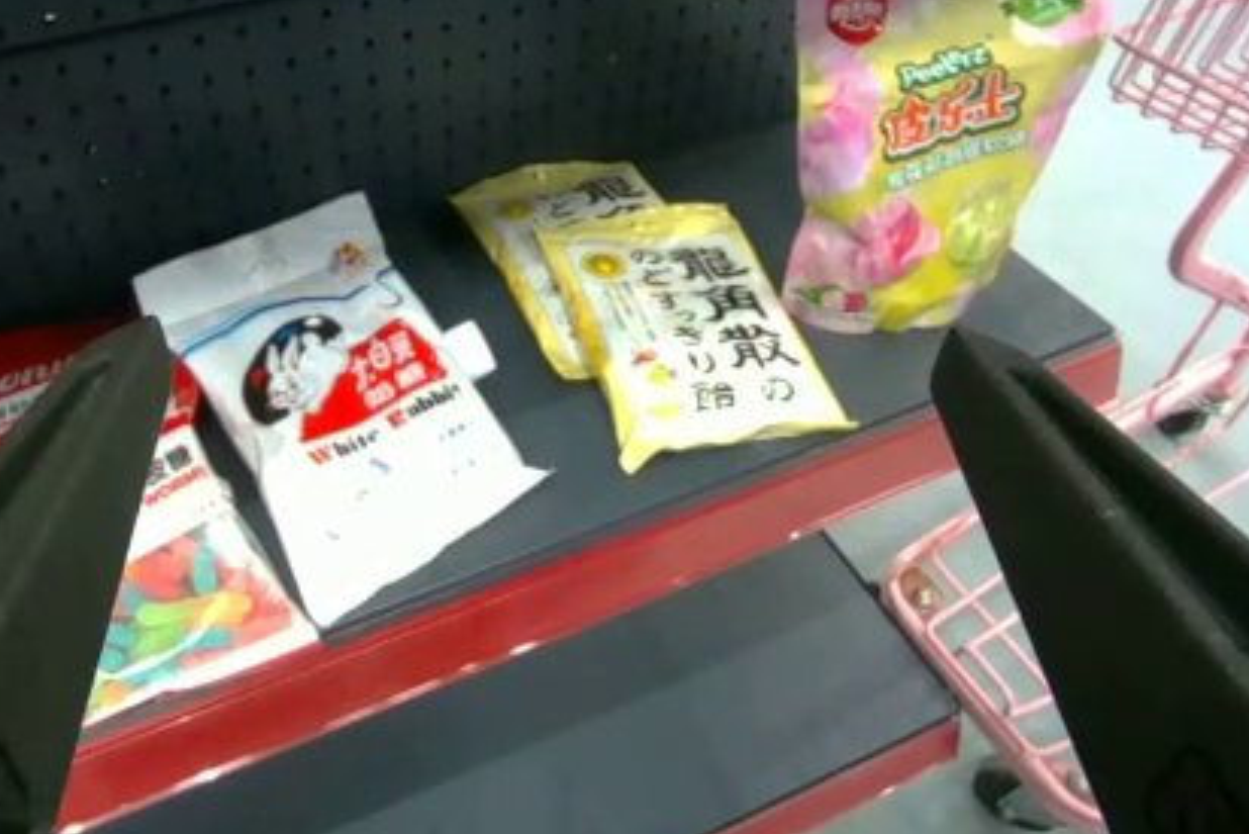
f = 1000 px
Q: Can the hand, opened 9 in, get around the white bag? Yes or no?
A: Yes
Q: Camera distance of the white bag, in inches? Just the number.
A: 19.0
